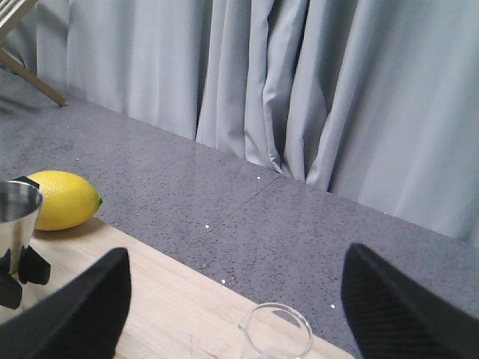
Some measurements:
By how much should the gripper move forward to bring its tips level with the lemon? (in cm) A rough figure will do. Just the number. 25
How far is the lemon laterally from where the fingertips are? (in cm) A rough figure will do. 18 left
